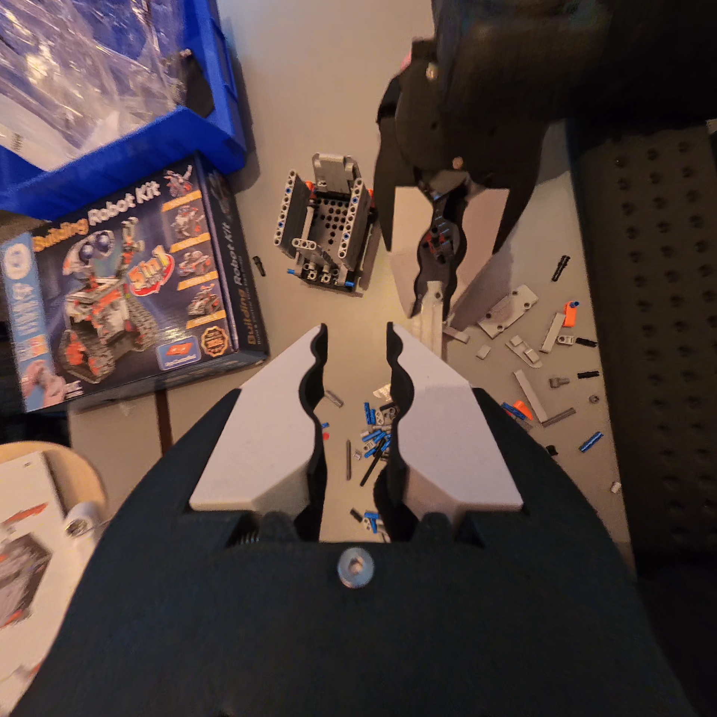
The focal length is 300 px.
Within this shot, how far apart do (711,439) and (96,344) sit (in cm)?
60.9

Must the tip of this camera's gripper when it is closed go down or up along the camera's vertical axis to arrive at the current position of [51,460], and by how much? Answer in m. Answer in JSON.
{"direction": "down", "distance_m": 0.091}

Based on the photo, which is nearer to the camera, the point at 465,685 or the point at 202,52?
the point at 465,685

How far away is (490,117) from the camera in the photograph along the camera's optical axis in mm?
97

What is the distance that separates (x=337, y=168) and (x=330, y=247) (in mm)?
73

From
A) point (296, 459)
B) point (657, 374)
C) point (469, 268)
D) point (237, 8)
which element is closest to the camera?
point (296, 459)

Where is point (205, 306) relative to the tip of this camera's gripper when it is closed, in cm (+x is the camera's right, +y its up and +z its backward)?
(-16.0, 3.9, -16.3)

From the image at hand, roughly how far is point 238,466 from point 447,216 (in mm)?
224

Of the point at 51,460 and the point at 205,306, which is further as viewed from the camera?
the point at 205,306

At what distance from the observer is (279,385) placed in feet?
0.310

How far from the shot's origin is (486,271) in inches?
12.09

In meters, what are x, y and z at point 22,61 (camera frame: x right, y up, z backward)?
(-0.328, 0.289, -0.293)

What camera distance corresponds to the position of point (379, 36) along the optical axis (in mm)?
332

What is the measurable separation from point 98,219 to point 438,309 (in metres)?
0.402

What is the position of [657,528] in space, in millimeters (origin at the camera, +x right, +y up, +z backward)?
(257, -146, -258)

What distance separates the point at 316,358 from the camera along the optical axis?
107 millimetres

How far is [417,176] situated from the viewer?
0.185 meters

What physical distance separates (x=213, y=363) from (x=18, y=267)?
30.5cm

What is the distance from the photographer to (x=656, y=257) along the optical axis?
25.6 centimetres

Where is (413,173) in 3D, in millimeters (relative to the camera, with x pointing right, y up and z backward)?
(32, 109, -178)

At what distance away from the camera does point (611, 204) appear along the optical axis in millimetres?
263

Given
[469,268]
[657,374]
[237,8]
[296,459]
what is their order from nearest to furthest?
[296,459]
[469,268]
[657,374]
[237,8]

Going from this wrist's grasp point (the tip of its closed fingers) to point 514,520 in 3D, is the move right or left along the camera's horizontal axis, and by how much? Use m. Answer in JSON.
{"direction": "right", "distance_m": 0.031}

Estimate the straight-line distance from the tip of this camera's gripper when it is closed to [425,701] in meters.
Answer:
0.129

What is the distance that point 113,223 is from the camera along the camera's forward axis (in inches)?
13.58

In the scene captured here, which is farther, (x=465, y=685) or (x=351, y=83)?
(x=351, y=83)

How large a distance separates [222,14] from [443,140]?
1.434ft
